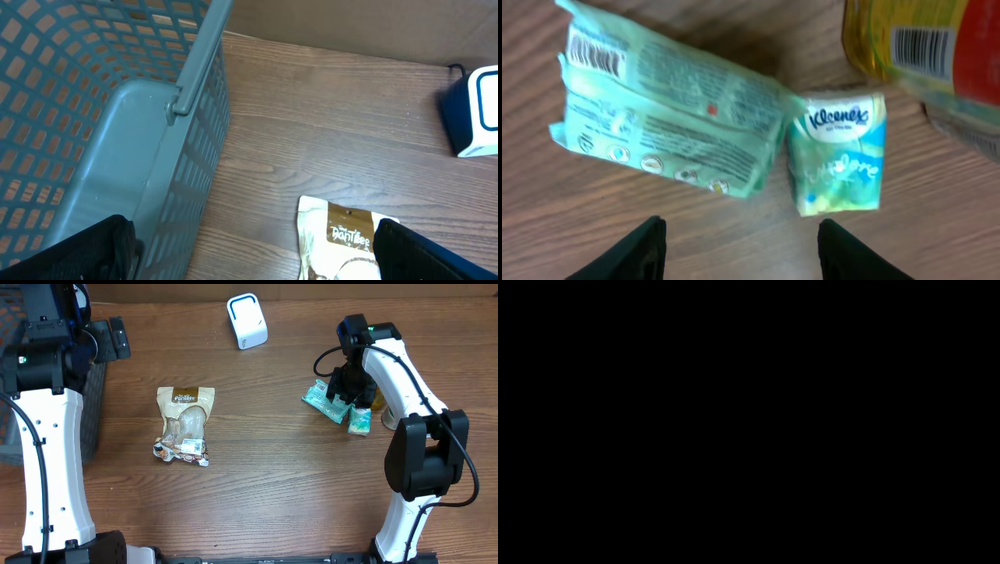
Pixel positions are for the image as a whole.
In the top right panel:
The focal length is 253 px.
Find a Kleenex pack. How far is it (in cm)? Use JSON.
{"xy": [841, 152], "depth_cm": 13.5}
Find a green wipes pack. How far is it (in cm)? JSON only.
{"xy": [673, 116], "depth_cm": 12.6}
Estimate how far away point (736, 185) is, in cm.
14.3
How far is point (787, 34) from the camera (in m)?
0.138
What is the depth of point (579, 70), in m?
0.117
